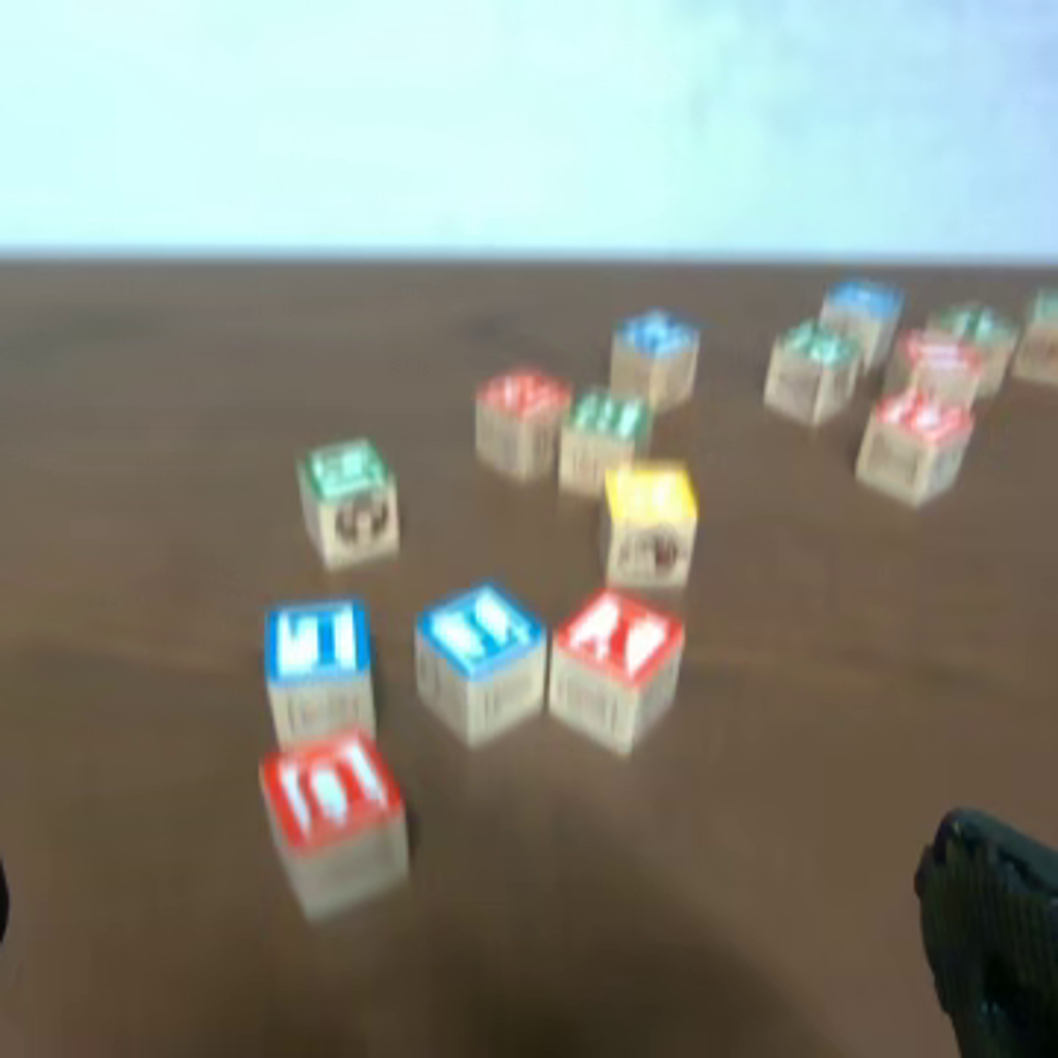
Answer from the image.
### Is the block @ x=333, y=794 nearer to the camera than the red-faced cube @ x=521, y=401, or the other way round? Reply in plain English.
Comparing the red-faced cube @ x=521, y=401 and the block @ x=333, y=794, the smaller distance from the camera belongs to the block.

